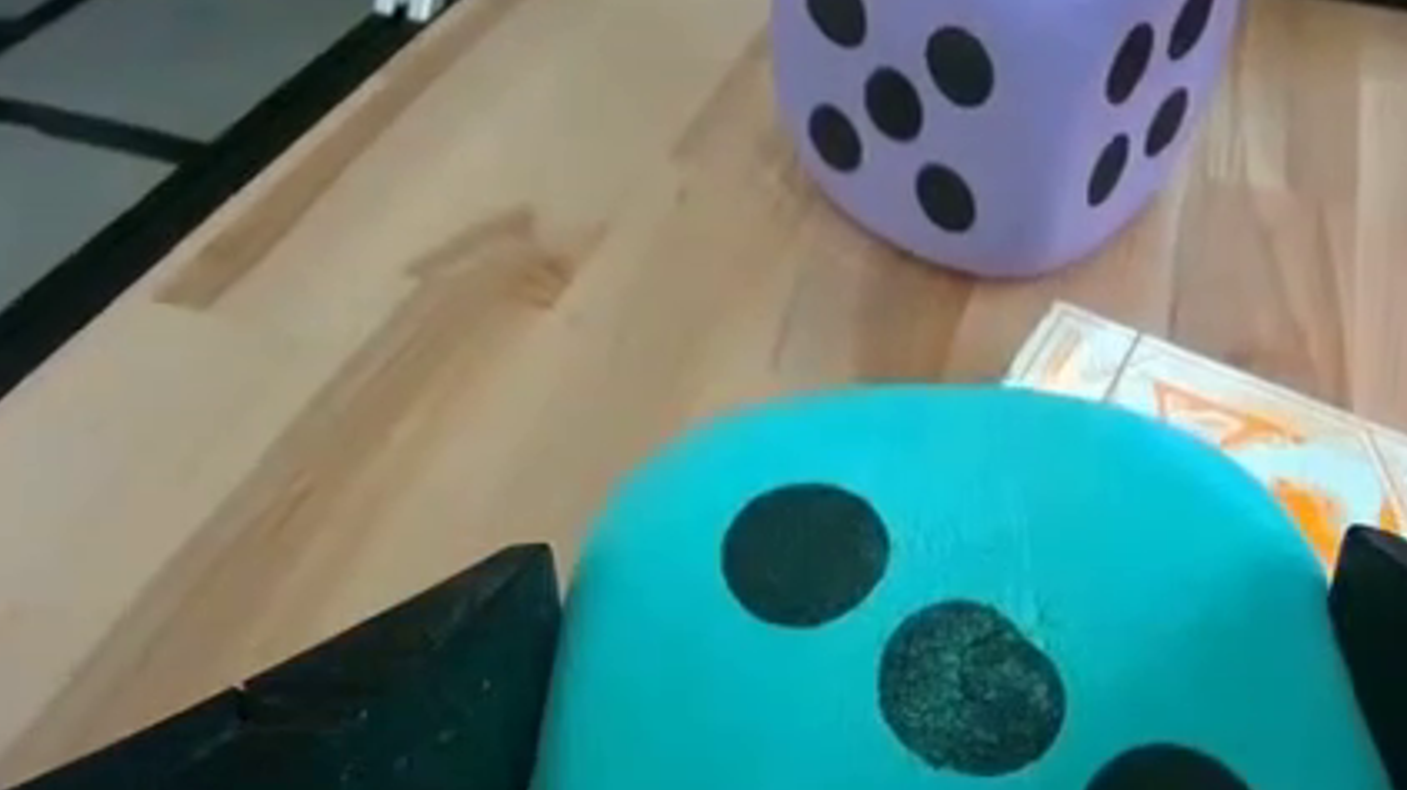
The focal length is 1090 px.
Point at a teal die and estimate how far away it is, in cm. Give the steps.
Position in the image: (958, 671)
Endpoints: (551, 705), (1355, 705)
Span in the image = 1355 - 551 = 804 px
Real span: about 7.3 cm
Distance from the camera = focal length * real span / span in the image = 1090 * 7.3 / 804 = 9.9 cm
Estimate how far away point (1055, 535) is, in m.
0.11
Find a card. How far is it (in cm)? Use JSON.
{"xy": [1315, 448], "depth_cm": 20.0}
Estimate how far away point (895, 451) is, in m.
0.11
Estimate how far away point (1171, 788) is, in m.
0.09
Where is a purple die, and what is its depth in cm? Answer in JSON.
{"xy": [1015, 31], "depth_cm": 20.7}
